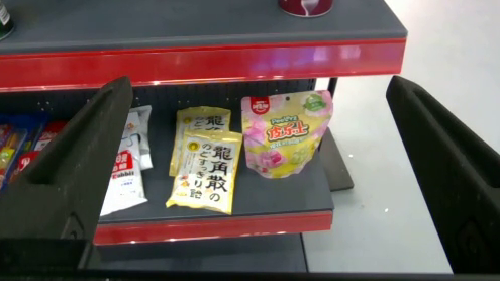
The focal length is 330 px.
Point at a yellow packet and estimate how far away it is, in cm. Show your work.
Location: (205, 179)
Edge pixels: (178, 166), (234, 174)
Size in the image = √((234 - 178)² + (174 - 166)²) = 57 px
Physical size ≈ 12.5 cm
Depth = focal length · physical size / size in the image = 330 · 12.5 / 57 = 72.4 cm
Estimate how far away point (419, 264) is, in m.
1.12
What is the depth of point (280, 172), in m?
0.74
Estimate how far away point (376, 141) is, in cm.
150.8
